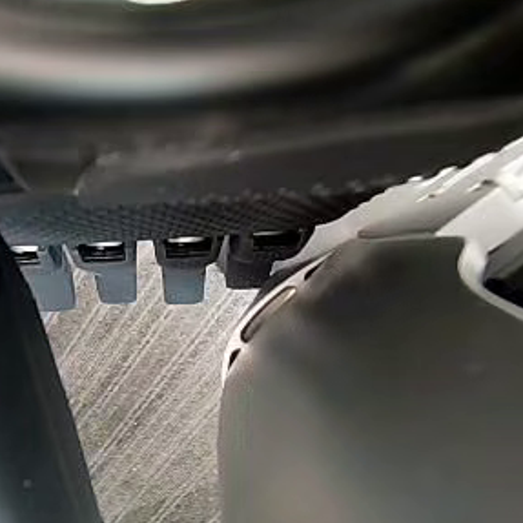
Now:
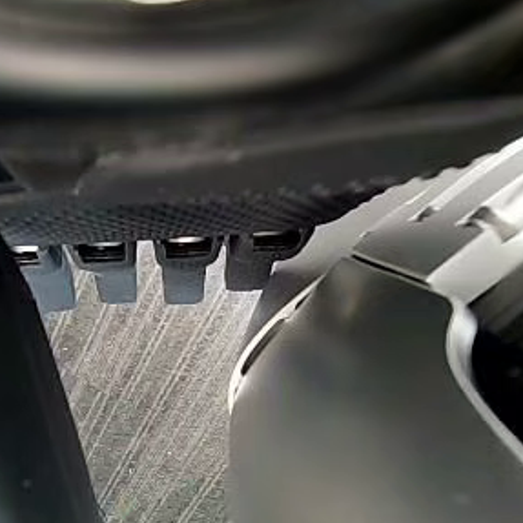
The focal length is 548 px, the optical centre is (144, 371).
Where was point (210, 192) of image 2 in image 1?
on the gripper
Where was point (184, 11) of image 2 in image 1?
on the gripper
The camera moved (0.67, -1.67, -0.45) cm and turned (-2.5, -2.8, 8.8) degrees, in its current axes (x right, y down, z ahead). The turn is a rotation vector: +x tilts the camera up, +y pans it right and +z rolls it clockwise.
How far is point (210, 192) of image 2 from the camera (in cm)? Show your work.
Same point in image 1: it moves with the camera, so can't triangulate
Estimated depth ≈ 6.7 cm
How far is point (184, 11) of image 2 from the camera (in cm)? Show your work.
Same point in image 1: it moves with the camera, so can't triangulate
Estimated depth ≈ 4.1 cm
